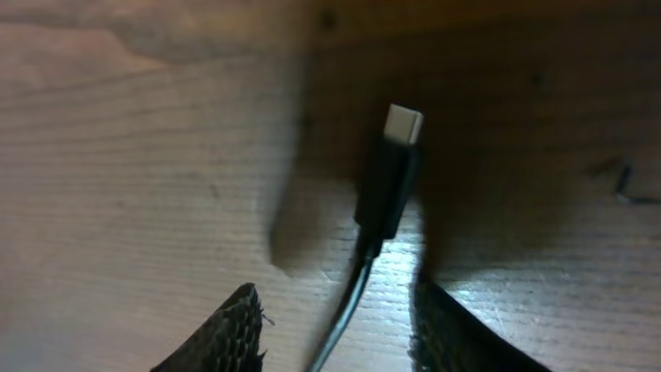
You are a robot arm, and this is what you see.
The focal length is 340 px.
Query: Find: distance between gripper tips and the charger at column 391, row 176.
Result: roughly 43 mm
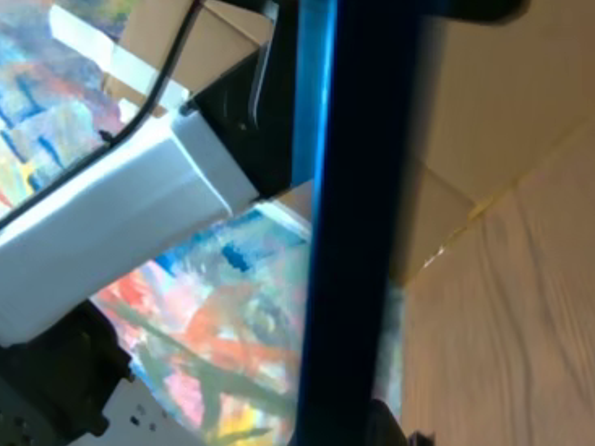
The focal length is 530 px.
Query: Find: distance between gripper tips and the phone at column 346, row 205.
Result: roughly 59 mm
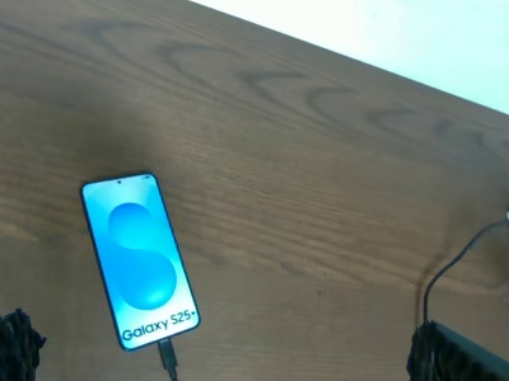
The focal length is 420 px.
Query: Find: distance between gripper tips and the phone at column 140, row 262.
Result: roughly 290 mm
